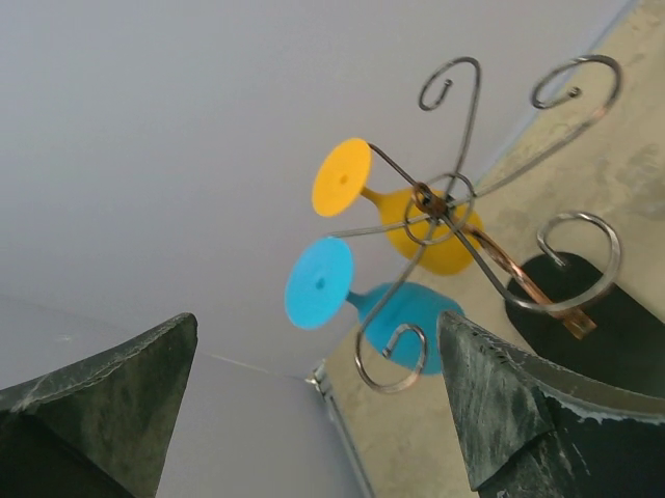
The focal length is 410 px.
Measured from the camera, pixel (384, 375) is 67.4 cm away.
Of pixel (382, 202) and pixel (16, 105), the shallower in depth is pixel (382, 202).
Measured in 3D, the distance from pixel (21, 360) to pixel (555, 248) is 68.9 cm.
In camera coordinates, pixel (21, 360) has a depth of 47.7 cm.
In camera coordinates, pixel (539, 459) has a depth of 7.6 cm.
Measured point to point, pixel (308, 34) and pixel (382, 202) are 26.9 cm apart.
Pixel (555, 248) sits 54.3 cm from the camera.
